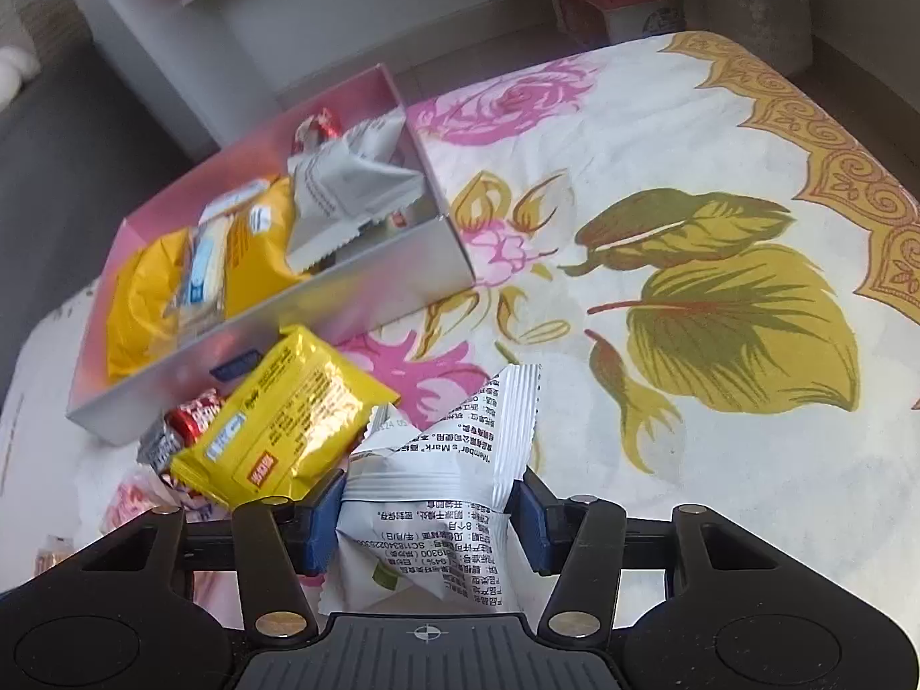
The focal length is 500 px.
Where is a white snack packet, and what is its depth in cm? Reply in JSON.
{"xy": [422, 519], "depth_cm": 11.6}
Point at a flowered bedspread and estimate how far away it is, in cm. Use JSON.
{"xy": [738, 310], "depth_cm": 17.8}
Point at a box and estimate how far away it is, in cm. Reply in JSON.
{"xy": [422, 264], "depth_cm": 21.5}
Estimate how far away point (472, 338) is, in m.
0.220
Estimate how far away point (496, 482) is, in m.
0.121
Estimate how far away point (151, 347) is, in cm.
25.6
